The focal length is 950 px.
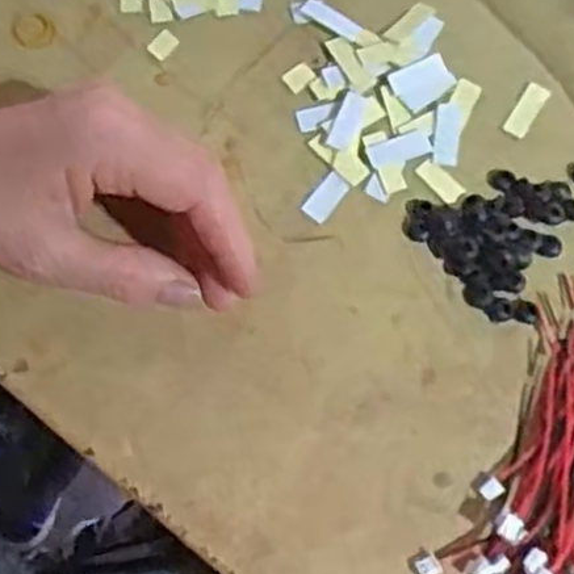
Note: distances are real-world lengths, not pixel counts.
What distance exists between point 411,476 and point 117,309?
133mm

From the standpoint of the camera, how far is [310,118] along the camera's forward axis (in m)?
0.415

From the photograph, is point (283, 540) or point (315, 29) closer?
point (283, 540)

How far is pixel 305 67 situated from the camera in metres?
0.422

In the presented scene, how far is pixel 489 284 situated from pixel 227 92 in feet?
0.451

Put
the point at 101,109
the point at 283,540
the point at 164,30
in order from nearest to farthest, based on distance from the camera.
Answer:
1. the point at 101,109
2. the point at 283,540
3. the point at 164,30

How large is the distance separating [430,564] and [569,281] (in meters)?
0.129

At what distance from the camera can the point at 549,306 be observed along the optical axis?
403mm

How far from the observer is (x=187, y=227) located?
33.7cm

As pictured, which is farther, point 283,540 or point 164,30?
point 164,30

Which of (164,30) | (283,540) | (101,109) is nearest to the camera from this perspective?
(101,109)

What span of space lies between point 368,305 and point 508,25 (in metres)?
0.152

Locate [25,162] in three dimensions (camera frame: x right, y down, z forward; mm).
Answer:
(-90, -43, 320)

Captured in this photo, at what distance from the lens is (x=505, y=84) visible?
1.412ft

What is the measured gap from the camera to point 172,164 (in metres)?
0.323

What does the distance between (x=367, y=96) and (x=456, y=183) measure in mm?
54

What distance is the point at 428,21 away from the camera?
0.434m

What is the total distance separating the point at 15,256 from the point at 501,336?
0.649 feet

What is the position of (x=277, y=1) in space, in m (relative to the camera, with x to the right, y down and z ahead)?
(-0.004, -0.131, 0.430)

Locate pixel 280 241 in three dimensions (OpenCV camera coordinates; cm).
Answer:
(-0.3, -2.0, 40.2)

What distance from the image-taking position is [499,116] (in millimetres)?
424

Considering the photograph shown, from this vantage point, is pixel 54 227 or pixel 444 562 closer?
pixel 54 227

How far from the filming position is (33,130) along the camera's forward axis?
32.1 cm
